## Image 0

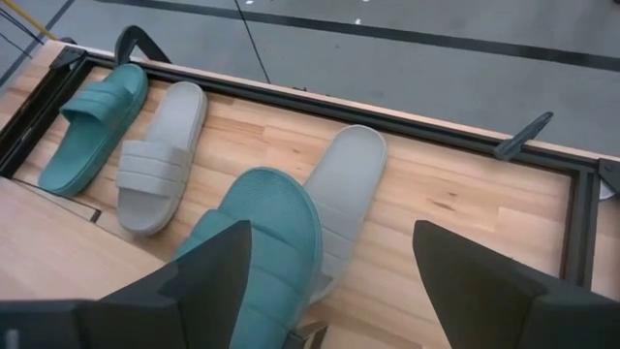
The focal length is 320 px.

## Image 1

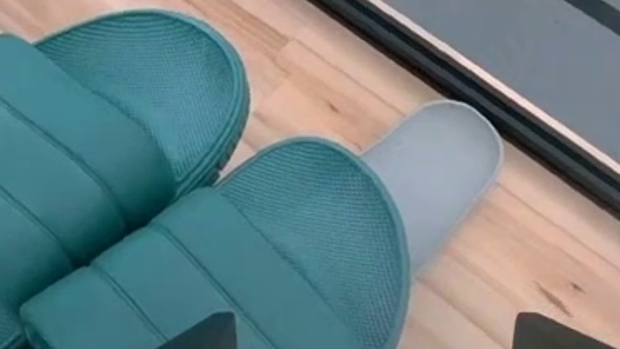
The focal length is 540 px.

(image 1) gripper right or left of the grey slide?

Left.

